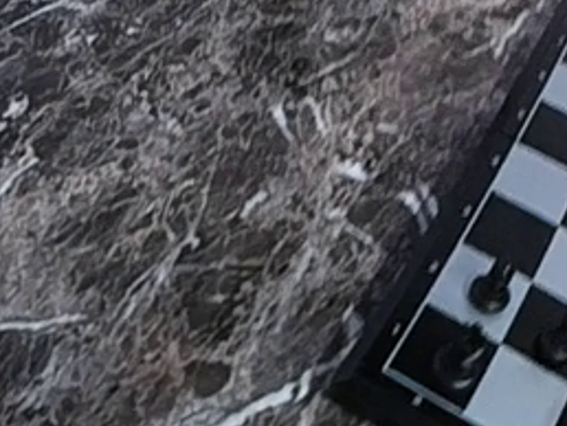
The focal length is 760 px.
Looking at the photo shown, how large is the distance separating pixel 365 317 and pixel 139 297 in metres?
0.089

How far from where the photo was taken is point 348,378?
25.9 centimetres

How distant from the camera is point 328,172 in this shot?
33.1 centimetres

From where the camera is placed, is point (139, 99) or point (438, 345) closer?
point (438, 345)

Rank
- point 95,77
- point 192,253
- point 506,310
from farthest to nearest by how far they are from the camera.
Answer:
point 95,77 > point 192,253 > point 506,310

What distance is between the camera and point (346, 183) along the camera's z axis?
32.8 cm

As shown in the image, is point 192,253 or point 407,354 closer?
point 407,354

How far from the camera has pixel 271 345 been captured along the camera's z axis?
0.283 meters

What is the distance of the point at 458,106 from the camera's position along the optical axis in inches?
14.04

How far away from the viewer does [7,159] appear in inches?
13.17

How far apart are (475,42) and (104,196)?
206 mm

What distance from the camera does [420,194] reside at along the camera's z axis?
12.82 inches

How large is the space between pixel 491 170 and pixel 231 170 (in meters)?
0.112

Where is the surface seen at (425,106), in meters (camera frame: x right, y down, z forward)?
(0.068, -0.052, 0.356)

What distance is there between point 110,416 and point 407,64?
22.2 centimetres

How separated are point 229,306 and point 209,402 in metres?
0.041

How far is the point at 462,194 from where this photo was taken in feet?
1.005

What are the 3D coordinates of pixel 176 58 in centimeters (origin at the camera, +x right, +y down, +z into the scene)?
(-5.2, -7.8, 37.2)

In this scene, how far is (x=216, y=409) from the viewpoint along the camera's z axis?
10.52 inches

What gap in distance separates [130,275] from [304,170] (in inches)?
3.51

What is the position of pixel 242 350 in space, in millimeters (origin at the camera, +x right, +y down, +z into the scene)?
(-15, 52, 282)

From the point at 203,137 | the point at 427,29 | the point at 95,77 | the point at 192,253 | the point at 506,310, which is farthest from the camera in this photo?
the point at 427,29

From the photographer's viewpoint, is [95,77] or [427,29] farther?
[427,29]
